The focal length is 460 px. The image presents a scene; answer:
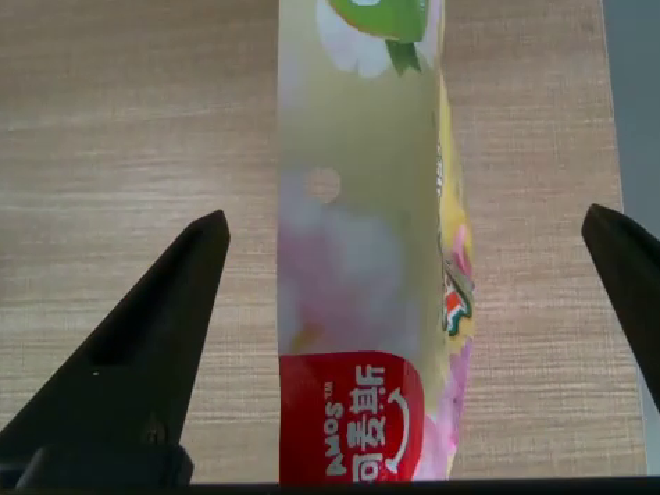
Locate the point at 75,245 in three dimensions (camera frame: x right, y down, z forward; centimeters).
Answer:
(-16.6, -0.2, 30.7)

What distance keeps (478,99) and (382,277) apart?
22.9 cm

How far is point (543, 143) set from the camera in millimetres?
271

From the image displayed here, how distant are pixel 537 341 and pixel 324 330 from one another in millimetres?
215

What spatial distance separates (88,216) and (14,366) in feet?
0.353

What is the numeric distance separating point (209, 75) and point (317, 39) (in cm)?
23.9

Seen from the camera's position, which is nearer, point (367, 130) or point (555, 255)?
point (367, 130)

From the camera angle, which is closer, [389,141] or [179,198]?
[389,141]

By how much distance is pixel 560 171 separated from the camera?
26.8 cm

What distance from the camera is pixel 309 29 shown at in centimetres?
9.0

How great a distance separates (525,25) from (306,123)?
25.8 cm

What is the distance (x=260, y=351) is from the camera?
285 mm

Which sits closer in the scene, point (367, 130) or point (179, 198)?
point (367, 130)

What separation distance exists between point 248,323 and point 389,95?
22.1 centimetres

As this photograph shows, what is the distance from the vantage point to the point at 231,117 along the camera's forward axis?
0.300 metres

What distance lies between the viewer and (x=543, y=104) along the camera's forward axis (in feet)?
0.896

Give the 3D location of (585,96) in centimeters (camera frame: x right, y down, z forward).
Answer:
(16.2, -9.6, 27.0)

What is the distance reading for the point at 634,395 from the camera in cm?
25.0

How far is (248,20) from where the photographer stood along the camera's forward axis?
0.304 meters

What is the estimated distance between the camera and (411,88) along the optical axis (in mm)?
90

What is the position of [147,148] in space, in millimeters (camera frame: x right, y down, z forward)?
(-120, -66, 306)
